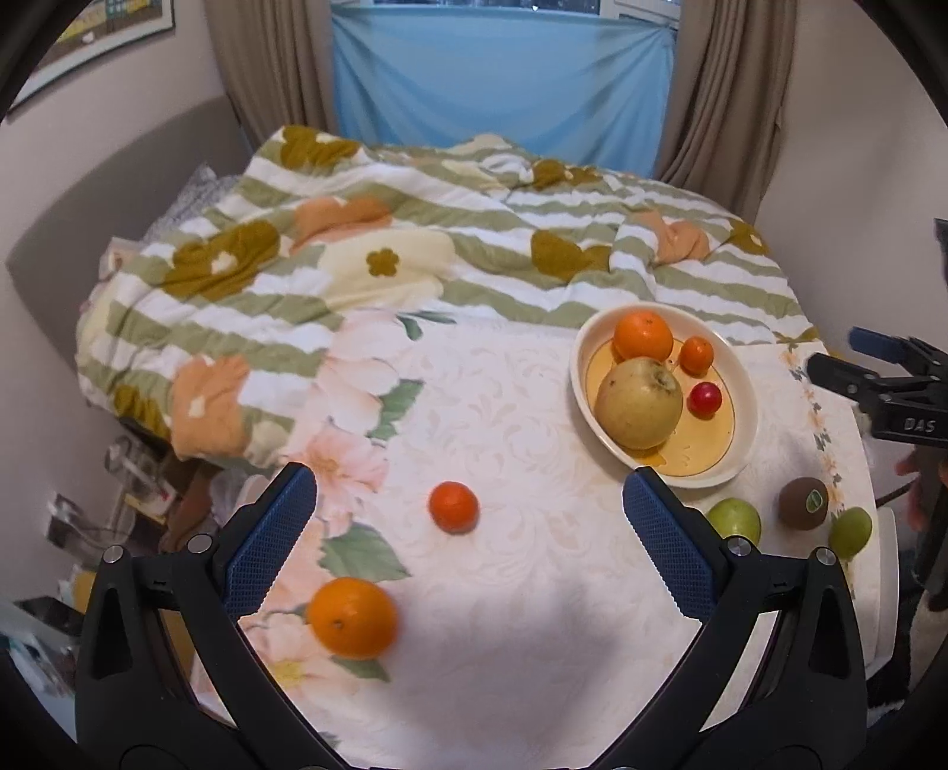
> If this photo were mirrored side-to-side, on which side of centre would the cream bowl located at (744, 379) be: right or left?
Left.
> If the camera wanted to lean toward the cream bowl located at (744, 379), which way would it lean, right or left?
Right.
